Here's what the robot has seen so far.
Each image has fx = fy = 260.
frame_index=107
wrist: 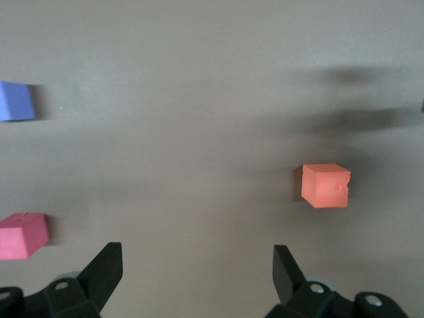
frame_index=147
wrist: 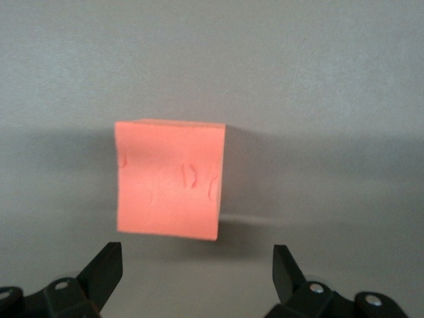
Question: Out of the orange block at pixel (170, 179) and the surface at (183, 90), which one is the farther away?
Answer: The surface at (183, 90).

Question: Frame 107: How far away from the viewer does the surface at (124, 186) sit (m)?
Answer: 0.482m.

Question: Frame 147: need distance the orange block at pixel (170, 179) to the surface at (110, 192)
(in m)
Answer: 0.090m.

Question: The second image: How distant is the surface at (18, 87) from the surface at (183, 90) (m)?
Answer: 0.124m.

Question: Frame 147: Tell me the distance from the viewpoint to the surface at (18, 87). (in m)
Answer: 0.190m.

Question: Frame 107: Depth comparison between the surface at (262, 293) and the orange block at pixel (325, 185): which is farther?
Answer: The surface at (262, 293).

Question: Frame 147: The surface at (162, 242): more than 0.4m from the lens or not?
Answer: No.

